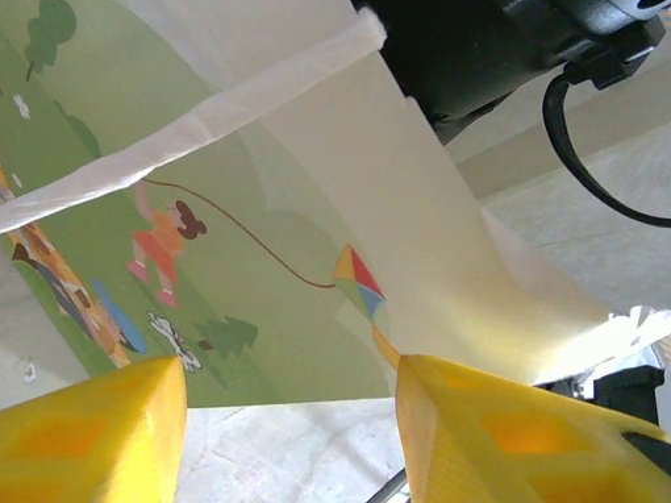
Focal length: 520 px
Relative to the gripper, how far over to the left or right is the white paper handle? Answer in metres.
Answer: Estimate: 0.010 m to the left.
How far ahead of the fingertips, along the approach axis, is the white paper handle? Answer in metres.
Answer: The white paper handle is 0.021 m ahead.
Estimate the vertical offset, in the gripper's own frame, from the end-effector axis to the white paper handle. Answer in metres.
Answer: You need 0.045 m up.
